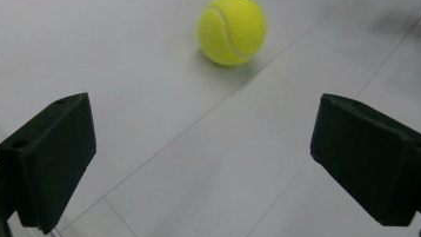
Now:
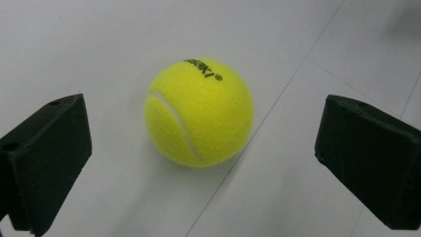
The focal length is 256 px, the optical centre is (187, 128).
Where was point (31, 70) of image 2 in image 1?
[123, 9]
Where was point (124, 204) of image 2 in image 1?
[174, 82]
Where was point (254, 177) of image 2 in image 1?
[264, 84]
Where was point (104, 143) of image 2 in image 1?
[165, 50]
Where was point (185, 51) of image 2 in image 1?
hidden
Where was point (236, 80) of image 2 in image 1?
[257, 4]
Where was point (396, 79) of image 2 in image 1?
[375, 52]
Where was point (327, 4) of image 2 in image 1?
[327, 6]
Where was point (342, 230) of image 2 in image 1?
hidden
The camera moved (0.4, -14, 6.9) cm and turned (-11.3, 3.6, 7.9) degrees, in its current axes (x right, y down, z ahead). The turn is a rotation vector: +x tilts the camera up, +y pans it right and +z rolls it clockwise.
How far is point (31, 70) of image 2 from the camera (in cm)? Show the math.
Match in image 1: (123, 9)
Lens distortion: small
Without the rotation = (123, 9) rotated by (11.3, -3.6, -7.9) degrees = (75, -50)
Parallax in y = -50 - 70 = -120 px
Pixels from centre = -50 - 128 = -178 px
Depth = (focal length * move down - pixels from centre * move ahead) / parallax = (256 * (-14) - (-178) * 6.9) / (-120) = (-3584 - (-1228.2)) / (-120) = -2355.8 / (-120) = 19.6 cm
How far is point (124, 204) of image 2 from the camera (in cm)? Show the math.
Match in image 1: (174, 82)
Lens distortion: small
Without the rotation = (174, 82) rotated by (11.3, -3.6, -7.9) degrees = (146, 30)
Parallax in y = 30 - 204 = -174 px
Pixels from centre = 30 - 128 = -98 px
Depth = (focal length * move down - pixels from centre * move ahead) / parallax = (256 * (-14) - (-98) * 6.9) / (-174) = (-3584 - (-676.2)) / (-174) = -2907.8 / (-174) = 16.7 cm
